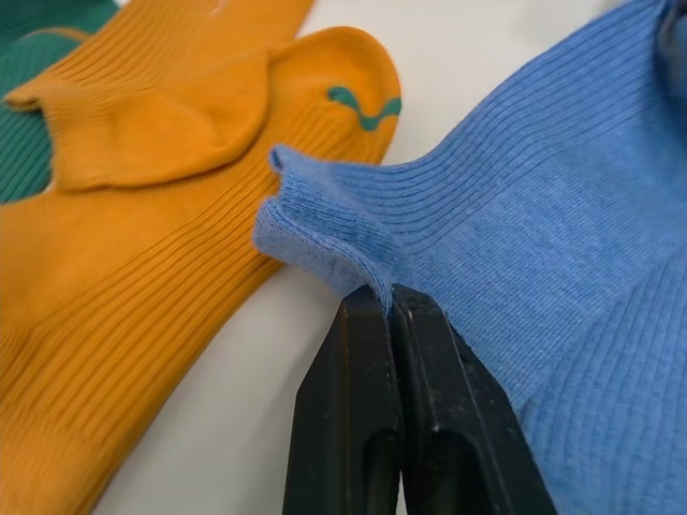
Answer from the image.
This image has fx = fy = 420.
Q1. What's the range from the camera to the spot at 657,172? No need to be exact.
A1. Approximately 13 centimetres

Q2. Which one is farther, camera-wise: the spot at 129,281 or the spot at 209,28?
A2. The spot at 209,28

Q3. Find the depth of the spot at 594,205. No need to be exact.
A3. Approximately 12 centimetres

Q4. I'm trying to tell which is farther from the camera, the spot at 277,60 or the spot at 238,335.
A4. The spot at 277,60

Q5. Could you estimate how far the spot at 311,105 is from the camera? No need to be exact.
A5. Approximately 16 centimetres

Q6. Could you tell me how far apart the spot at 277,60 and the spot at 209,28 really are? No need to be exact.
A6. Approximately 4 centimetres

